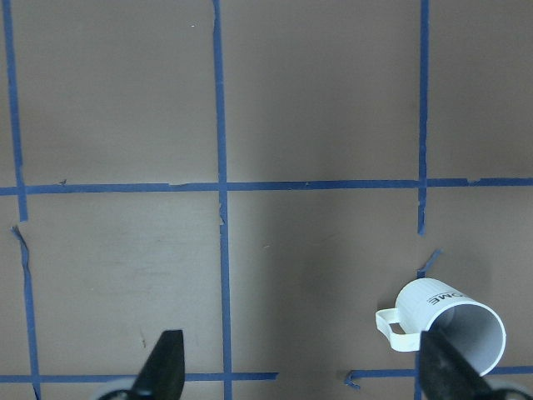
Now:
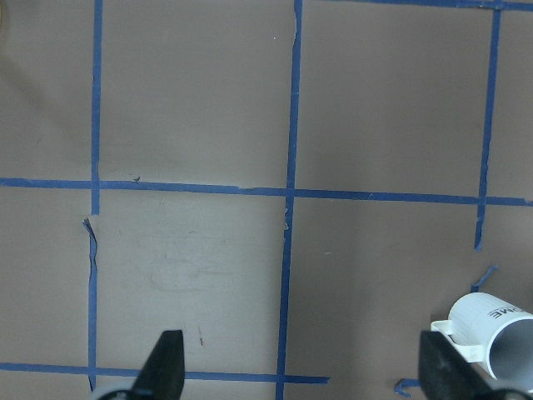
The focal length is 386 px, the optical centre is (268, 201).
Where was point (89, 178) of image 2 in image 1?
[14, 184]
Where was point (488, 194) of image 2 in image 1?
[428, 176]
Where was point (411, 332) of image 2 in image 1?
[358, 322]
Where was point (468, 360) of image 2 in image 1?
[406, 349]
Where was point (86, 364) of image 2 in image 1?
[28, 372]
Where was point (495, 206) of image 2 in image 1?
[436, 188]
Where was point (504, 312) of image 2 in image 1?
[442, 297]
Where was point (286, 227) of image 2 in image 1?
[222, 223]
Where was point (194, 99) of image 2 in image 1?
[115, 95]
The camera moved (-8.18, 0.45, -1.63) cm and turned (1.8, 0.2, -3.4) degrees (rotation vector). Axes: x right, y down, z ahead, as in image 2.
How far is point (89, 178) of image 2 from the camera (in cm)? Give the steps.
Same point in image 1: (14, 184)
Lens distortion: small
With the camera's turn undone = (14, 184) rotated by (-1.8, -0.2, 3.4) degrees = (14, 181)
Shift in x = 14 − 89 = -75 px
Pixels from centre = 14 − 268 = -254 px
Depth = (focal length × move right − pixels from centre × move ahead) / shift = (386 × (-8.18) − (-254) × (-1.63)) / (-75) = (-3157.48 − 414.02) / (-75) = -3571.5 / (-75) = 47.6 cm
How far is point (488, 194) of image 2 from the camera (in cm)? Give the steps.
Same point in image 1: (428, 176)
Lens distortion: small
With the camera's turn undone = (428, 176) rotated by (-1.8, -0.2, 3.4) degrees = (427, 198)
Shift in x = 427 − 488 = -61 px
Pixels from centre = 427 − 268 = 159 px
Depth = (focal length × move right − pixels from centre × move ahead) / shift = (386 × (-8.18) − 159 × (-1.63)) / (-61) = (-3157.48 − (-259.17)) / (-61) = -2898.31 / (-61) = 47.5 cm
